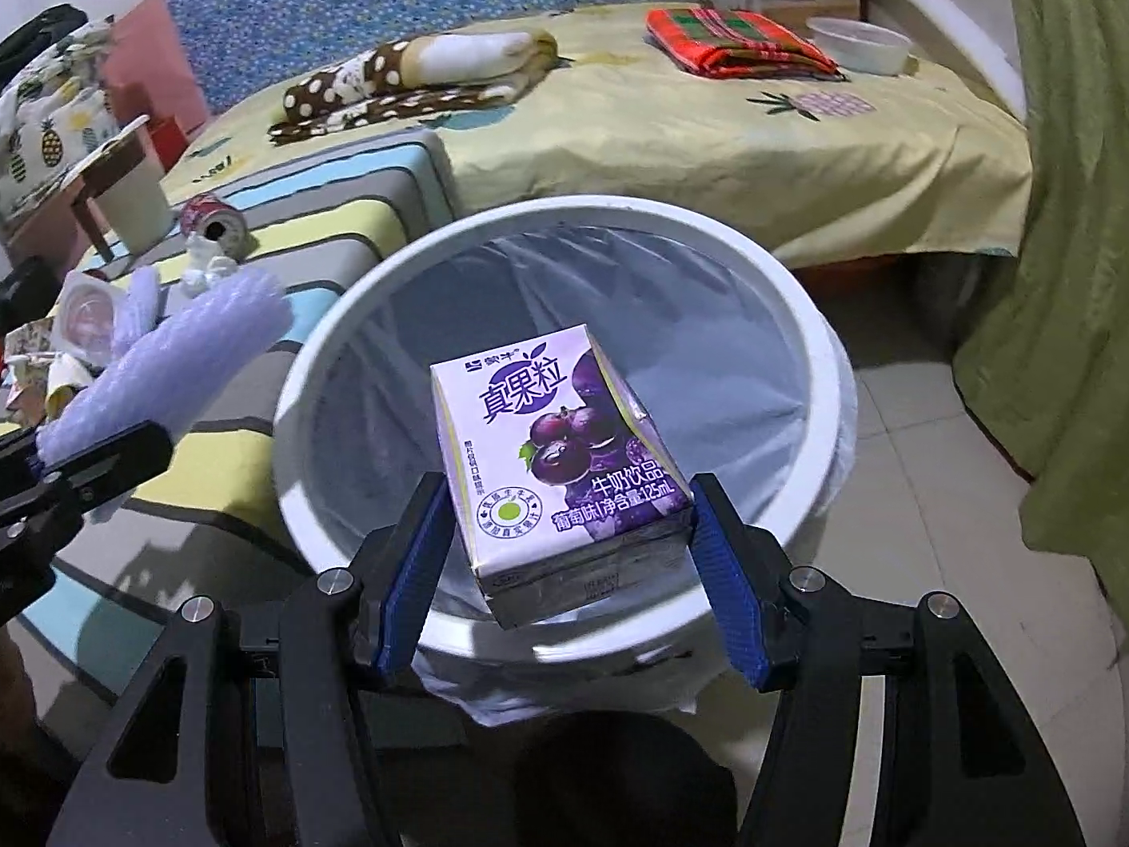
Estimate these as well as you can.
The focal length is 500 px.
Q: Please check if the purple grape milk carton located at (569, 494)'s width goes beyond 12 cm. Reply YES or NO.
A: NO
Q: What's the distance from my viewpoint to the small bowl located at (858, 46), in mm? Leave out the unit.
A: 657
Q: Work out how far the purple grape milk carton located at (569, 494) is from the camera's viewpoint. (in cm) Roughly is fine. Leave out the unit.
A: 11
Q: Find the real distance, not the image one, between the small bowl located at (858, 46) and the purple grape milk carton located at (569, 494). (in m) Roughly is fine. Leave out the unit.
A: 1.00
